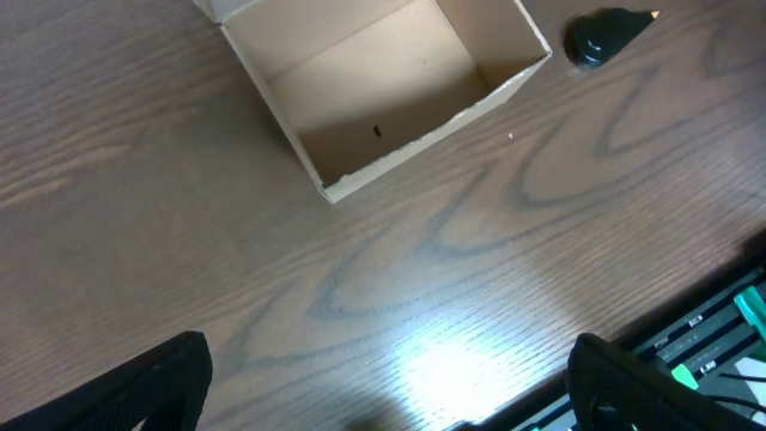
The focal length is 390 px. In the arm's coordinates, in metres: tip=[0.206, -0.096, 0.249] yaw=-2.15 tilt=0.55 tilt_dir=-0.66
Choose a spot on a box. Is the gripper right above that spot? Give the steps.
Box: at (378, 72)
Spot straight below the gripper: (369, 280)
Gap right in the picture ~ 0.006 m
Gap up in the picture ~ 0.195 m
Picture right, in the arm's axes = (cos(yaw), sin(yaw)) = (cos(-2.15), sin(-2.15)) = (-0.547, -0.837)
Picture up, in the arm's axes = (-sin(yaw), cos(yaw)) = (0.837, -0.547)
Move = gap right * picture right + gap up * picture up = 0.006 * (-0.547, -0.837) + 0.195 * (0.837, -0.547) = (0.160, -0.112) m
Target = tip + move = (0.206, -0.096) + (0.160, -0.112) = (0.366, -0.208) m
Distance to move = sqrt(0.160**2 + (-0.112)**2) = 0.195 m
Lined up (within 0.02 m)? 0.195 >= 0.02, so no
